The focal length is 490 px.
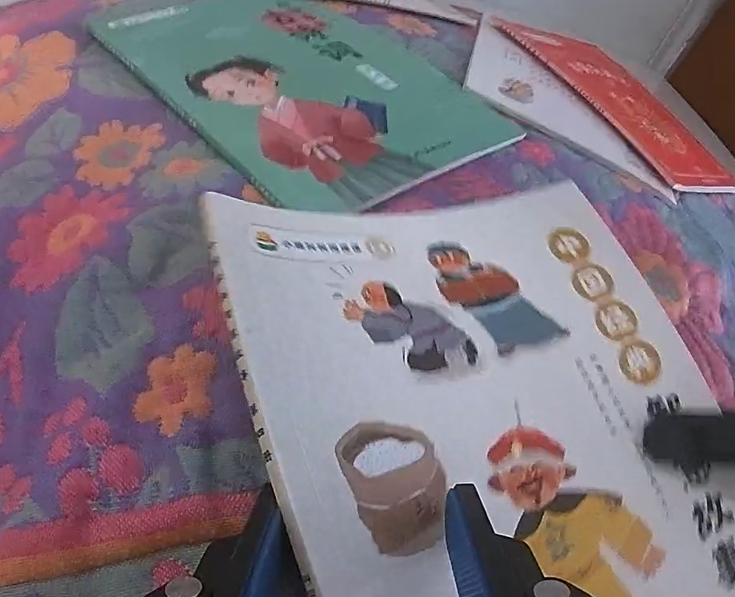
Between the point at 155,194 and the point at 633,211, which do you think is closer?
the point at 155,194

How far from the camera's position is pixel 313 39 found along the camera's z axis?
0.28 m

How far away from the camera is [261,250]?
159mm

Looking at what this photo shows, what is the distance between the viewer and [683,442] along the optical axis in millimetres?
146

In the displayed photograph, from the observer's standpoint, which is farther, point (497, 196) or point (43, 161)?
point (497, 196)

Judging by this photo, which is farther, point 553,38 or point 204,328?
point 553,38

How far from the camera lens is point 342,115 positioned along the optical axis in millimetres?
229

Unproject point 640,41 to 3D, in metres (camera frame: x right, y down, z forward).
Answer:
(0.378, -0.379, 0.549)

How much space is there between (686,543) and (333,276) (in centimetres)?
16.2

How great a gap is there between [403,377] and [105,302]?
0.10 meters

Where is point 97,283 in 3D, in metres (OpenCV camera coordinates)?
(-0.087, -0.007, 0.142)

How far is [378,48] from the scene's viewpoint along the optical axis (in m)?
0.29

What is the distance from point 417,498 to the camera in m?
0.12

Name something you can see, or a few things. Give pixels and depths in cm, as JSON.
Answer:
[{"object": "floral cloth", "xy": [51, 334], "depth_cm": 12.8}]

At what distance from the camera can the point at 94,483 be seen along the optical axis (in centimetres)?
10.7

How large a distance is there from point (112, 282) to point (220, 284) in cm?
3.7

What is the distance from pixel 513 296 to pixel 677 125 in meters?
0.35

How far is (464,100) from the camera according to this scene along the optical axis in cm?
27.5
